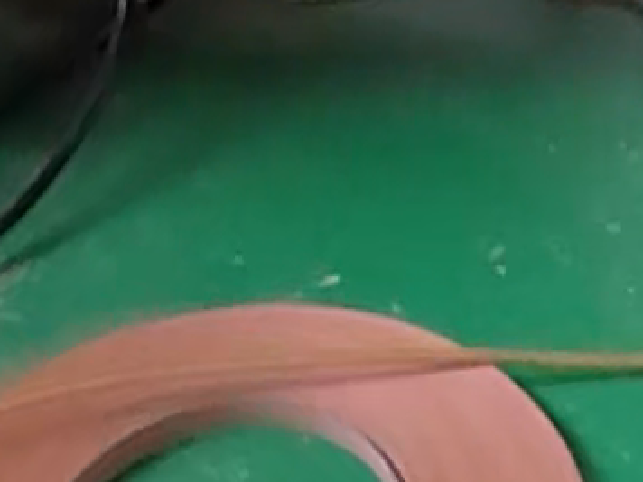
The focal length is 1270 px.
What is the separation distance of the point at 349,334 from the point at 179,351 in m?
0.106

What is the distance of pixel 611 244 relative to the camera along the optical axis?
93.6cm

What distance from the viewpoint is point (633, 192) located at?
3.260 feet

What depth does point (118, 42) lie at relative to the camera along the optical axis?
3.838ft

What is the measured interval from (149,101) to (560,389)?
0.608m

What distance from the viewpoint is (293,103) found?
123.4 centimetres

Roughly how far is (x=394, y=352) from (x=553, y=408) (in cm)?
10.3

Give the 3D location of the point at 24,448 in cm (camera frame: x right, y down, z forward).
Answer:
(-17.1, 12.0, 74.4)

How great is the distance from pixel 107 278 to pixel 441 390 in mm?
307

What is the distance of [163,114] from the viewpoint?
1.244m

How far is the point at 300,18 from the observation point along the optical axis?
125.8cm

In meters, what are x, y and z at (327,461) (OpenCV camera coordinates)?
(0.004, 0.127, 0.734)

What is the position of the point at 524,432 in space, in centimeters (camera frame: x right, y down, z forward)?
(11.3, 10.7, 70.4)

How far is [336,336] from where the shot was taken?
80.4 centimetres

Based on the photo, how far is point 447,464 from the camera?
701mm

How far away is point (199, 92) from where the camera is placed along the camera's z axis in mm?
1198
